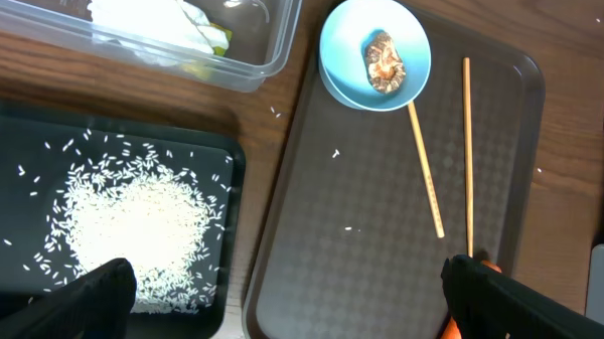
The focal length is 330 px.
- tip-to-small light-blue bowl at (x=369, y=15) offset: Right 8.9 centimetres; up 5.6 centimetres; forward 32.4 centimetres.
- the chopstick at (x=421, y=151) side relative to gripper (left/right): Right.
- TCP correction for the brown tray at (x=346, y=284): Right 6.1 centimetres; down 20.4 centimetres.
- the chopstick at (x=421, y=151) along-axis offset from the gripper tips: 27.4 centimetres.
- the brown tray at (x=346, y=284) forward offset from fingertips along the approach axis: 18.5 centimetres.
